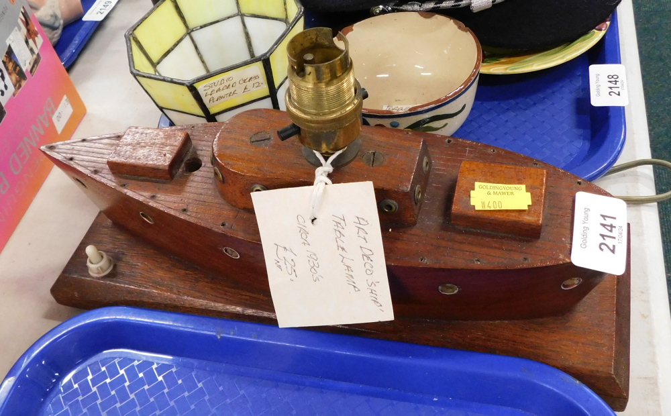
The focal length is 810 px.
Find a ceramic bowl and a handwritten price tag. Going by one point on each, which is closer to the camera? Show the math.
Ceramic bowl: pixel (416, 70), depth ≈ 51.4 cm
Handwritten price tag: pixel (324, 255), depth ≈ 36.4 cm
Compare the depths: 36.4 < 51.4
Closer: handwritten price tag
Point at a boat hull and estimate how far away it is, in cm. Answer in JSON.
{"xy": [409, 257], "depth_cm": 36.2}
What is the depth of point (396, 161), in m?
0.36
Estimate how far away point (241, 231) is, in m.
0.38
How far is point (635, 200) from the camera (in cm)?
47.2
